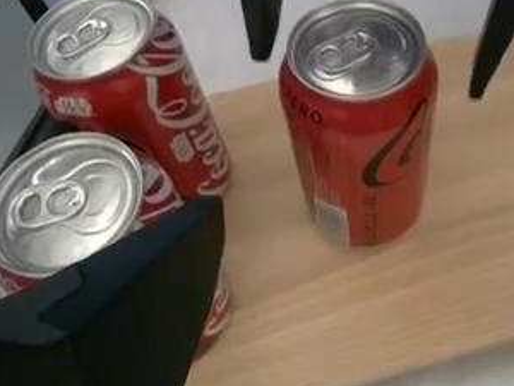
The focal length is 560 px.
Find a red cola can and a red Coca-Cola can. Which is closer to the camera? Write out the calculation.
Red cola can: at (360, 71), depth ≈ 20.4 cm
Red Coca-Cola can: at (120, 90), depth ≈ 22.4 cm
Comparison: 20.4 < 22.4
Closer to the camera: red cola can
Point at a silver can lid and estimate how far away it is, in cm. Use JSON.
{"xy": [62, 203], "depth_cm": 18.0}
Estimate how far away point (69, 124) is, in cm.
23.4
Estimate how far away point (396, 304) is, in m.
0.274
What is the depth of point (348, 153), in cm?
21.4
